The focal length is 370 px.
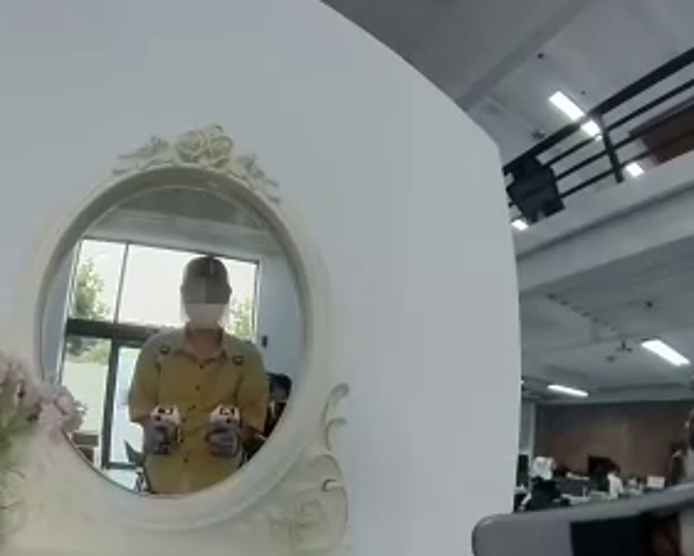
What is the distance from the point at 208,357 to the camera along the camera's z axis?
0.583 m

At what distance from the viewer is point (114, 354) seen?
20.07 inches

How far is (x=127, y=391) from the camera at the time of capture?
500mm

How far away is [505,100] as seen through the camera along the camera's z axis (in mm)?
4832

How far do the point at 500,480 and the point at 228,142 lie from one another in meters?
0.959

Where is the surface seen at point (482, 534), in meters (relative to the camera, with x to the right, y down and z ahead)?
(0.070, 0.111, 0.149)

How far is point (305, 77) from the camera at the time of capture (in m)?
0.882

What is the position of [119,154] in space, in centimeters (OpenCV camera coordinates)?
(-37.6, -24.1, 59.3)

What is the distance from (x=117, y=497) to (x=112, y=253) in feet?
1.347

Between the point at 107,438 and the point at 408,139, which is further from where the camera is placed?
the point at 408,139

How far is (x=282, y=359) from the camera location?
0.634 metres

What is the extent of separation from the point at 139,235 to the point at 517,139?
545.4 centimetres

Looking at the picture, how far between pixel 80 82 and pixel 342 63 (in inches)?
24.47

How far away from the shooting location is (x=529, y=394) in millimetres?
5526

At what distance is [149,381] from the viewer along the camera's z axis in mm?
523

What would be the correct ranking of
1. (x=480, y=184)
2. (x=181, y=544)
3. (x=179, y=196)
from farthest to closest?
1. (x=480, y=184)
2. (x=179, y=196)
3. (x=181, y=544)

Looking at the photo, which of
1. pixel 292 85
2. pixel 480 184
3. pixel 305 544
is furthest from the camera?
pixel 480 184

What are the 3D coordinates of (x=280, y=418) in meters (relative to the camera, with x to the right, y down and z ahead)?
(-0.105, 0.233, 0.589)

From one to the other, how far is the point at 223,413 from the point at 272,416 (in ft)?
0.279

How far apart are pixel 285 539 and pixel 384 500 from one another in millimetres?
216

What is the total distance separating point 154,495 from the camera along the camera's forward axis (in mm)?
451

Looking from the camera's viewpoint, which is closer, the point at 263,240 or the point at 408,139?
the point at 263,240
